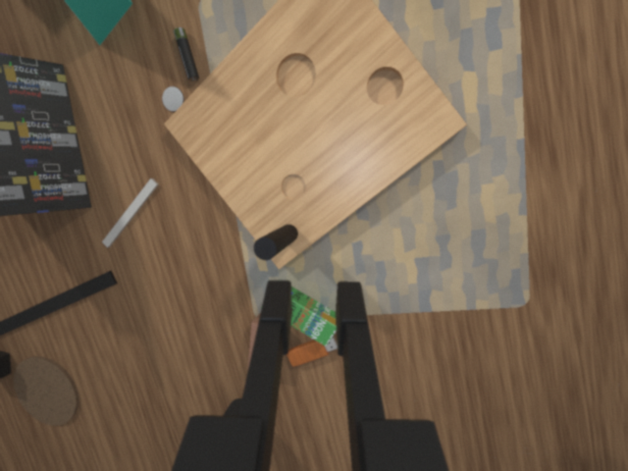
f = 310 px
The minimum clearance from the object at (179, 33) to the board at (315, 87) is 1.2 cm.
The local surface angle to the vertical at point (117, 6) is 0 deg.
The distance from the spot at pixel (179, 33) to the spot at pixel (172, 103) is 6.1 cm.
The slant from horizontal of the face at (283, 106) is 0 deg.
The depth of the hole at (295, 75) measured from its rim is 0.5 cm.
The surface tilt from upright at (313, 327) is 90 deg.
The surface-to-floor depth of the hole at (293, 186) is 0.3 cm.
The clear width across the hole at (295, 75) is 3.5 cm.
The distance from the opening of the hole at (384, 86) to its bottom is 0.8 cm.
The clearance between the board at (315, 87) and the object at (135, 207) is 5.3 cm.
